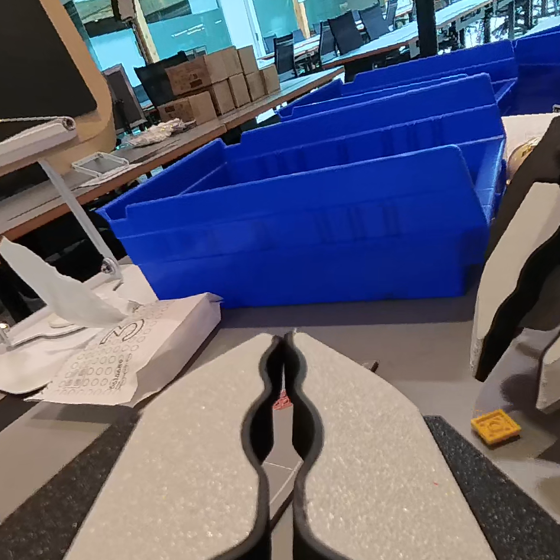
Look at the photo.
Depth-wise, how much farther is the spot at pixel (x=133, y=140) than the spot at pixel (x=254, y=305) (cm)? 215.2 cm
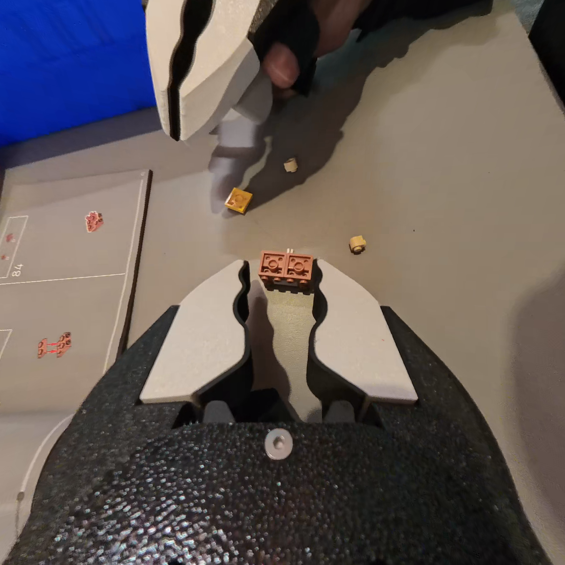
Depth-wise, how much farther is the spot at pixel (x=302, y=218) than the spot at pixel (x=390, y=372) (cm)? 10.4 cm
